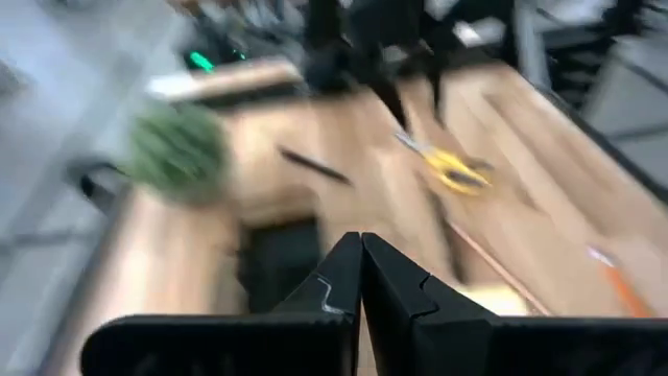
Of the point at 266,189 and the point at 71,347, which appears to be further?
the point at 266,189

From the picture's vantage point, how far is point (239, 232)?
47.1 cm

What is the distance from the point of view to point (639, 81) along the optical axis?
5.669ft

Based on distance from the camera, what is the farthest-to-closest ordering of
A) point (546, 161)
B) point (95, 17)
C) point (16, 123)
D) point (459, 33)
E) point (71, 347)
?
point (95, 17), point (16, 123), point (546, 161), point (71, 347), point (459, 33)

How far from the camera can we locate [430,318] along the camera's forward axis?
57mm

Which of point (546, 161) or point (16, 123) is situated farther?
point (16, 123)

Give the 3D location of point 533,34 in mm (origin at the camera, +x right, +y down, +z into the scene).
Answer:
(383, -302, 649)

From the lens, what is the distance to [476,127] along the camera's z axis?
0.565 meters

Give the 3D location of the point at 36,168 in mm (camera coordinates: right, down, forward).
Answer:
(-1958, -145, 2176)

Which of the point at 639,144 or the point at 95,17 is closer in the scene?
the point at 639,144

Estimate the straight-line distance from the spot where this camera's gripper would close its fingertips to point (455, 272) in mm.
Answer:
314

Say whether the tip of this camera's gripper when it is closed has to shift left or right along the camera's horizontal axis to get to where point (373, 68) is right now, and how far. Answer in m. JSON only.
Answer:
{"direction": "right", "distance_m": 0.026}

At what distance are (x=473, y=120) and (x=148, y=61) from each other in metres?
3.362

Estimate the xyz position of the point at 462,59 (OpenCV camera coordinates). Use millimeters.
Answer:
(267, -279, 710)

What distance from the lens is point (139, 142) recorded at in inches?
17.27

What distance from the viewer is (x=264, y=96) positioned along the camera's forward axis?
28.68 inches

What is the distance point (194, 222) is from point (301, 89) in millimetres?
378

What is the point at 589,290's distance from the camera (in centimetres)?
35.1

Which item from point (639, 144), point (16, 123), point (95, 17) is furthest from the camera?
point (95, 17)

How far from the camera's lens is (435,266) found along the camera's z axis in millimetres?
396

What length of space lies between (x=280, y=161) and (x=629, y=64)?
2235 millimetres

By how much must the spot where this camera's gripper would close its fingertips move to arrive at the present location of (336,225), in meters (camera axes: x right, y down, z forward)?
(-0.010, 0.027, 0.349)

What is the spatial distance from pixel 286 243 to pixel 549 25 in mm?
693

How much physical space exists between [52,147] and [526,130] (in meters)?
2.885

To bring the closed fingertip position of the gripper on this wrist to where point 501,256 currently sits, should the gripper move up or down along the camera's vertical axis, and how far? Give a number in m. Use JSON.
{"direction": "down", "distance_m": 0.057}

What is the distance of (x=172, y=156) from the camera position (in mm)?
439

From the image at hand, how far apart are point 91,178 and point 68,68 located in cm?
353.9
